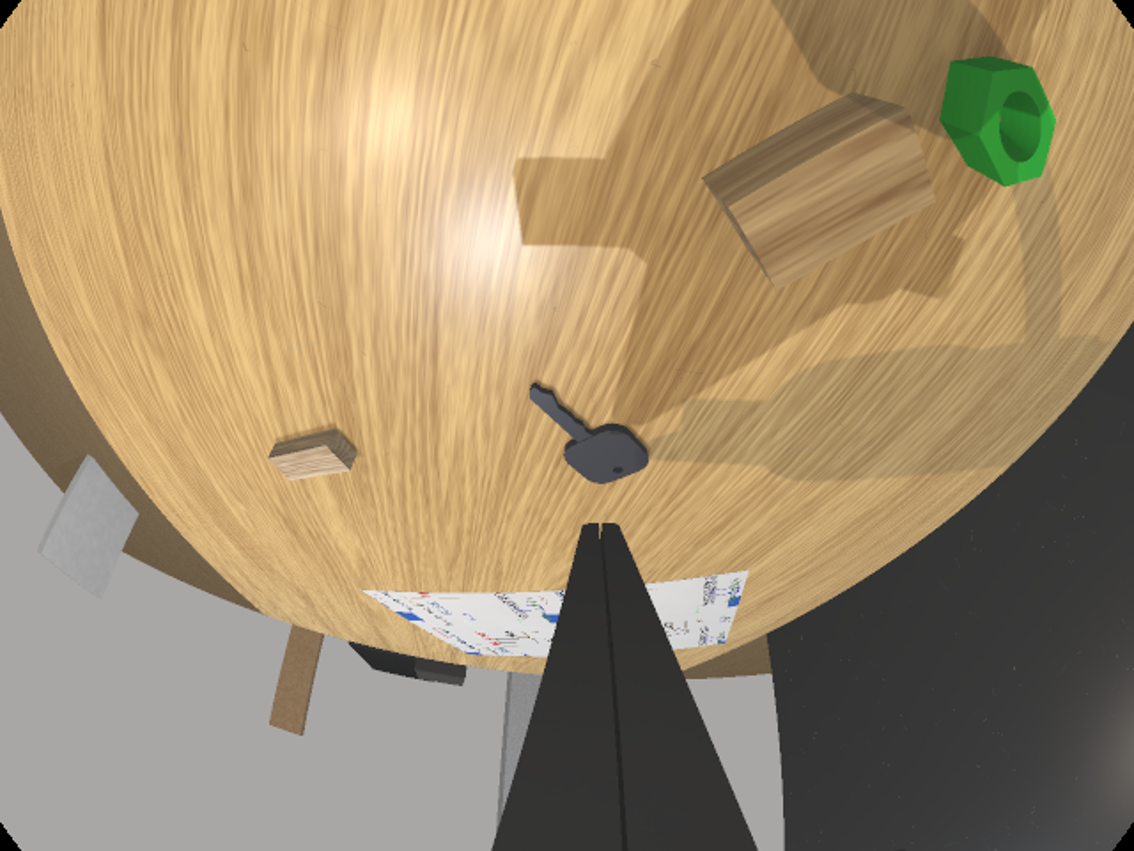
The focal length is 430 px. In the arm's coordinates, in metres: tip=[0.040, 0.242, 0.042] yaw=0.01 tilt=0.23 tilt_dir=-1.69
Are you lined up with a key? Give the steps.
Key: at (596, 445)
Where the gripper would land: (598, 450)
Offset right in the image ≈ -0.001 m
Offset up in the image ≈ 0.002 m
Image right, in the arm's axes = (cos(yaw), sin(yaw)) = (cos(0.01), sin(0.01)) = (1.000, 0.010)
Image up, in the arm's axes = (-sin(yaw), cos(yaw)) = (-0.010, 1.000)
Move = offset right · image right + offset up · image up = -0.001 · (1.000, 0.010) + 0.002 · (-0.010, 1.000) = (-0.001, 0.002) m
New position = tip + move = (0.040, 0.242) + (-0.001, 0.002) = (0.039, 0.244) m
Length of the move = √((-0.001)² + 0.002²) = 0.002 m
Lined up (within 0.02 m)? 0.002 < 0.02, so yes
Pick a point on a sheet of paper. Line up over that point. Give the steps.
Sheet of paper: at (534, 614)
Where the gripper would land: (598, 450)
Offset right in the image ≈ -0.038 m
Offset up in the image ≈ -0.212 m
Image right, in the arm's axes = (cos(yaw), sin(yaw)) = (cos(0.01), sin(0.01)) = (1.000, 0.010)
Image up, in the arm's axes = (-sin(yaw), cos(yaw)) = (-0.010, 1.000)
Move = offset right · image right + offset up · image up = -0.038 · (1.000, 0.010) + (-0.212) · (-0.010, 1.000) = (-0.036, -0.212) m
New position = tip + move = (0.040, 0.242) + (-0.036, -0.212) = (0.004, 0.030) m
Length of the move = √((-0.036)² + (-0.212)²) = 0.215 m
Lined up before the move (within 0.02 m)? 0.215 ≥ 0.02, so no
